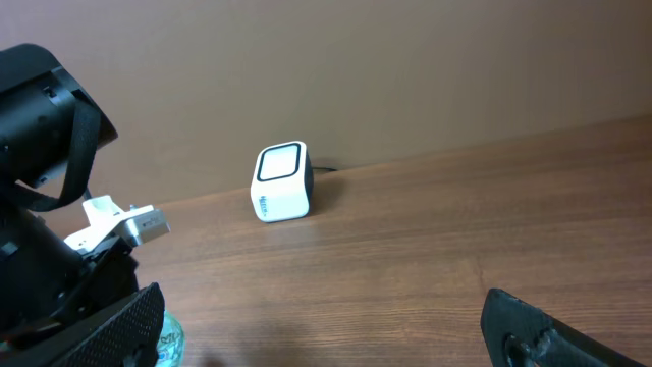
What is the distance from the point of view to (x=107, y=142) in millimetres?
221

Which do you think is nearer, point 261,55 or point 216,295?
point 216,295

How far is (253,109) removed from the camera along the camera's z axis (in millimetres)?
609

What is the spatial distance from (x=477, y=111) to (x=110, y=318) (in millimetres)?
591

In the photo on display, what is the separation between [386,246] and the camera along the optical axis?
0.40 metres

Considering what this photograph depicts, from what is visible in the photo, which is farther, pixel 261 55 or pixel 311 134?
pixel 311 134

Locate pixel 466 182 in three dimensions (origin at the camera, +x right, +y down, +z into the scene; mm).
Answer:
(209, 1, 483)

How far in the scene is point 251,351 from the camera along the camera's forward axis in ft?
1.04

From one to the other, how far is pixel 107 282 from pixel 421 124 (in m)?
0.51

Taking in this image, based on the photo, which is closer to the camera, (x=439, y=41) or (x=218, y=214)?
(x=439, y=41)

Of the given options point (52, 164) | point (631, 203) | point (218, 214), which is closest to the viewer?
point (52, 164)

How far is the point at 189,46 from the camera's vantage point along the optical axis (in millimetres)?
569

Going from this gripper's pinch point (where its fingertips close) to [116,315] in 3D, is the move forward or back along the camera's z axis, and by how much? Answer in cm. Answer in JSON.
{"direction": "back", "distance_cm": 2.1}

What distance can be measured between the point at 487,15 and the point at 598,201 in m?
0.30

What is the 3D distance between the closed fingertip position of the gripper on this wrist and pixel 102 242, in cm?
20.5

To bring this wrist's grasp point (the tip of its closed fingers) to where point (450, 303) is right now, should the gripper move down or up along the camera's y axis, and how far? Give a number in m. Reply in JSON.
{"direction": "down", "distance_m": 0.077}

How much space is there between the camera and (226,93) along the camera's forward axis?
23.64 inches

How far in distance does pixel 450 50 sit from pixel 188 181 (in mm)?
561

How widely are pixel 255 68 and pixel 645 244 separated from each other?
1.828ft

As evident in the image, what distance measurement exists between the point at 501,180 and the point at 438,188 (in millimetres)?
85

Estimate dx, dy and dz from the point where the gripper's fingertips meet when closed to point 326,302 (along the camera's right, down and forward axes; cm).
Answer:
(0.4, 9.1, 25.3)

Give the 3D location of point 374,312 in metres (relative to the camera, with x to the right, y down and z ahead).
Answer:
(0.050, 0.126, 0.319)

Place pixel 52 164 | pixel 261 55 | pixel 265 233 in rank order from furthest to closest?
1. pixel 261 55
2. pixel 265 233
3. pixel 52 164

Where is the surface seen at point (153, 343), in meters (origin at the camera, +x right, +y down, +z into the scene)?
(-0.047, 0.044, 0.090)

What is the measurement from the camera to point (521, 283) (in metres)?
0.30

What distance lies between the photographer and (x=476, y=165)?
0.52 meters

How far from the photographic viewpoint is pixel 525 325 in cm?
7.5
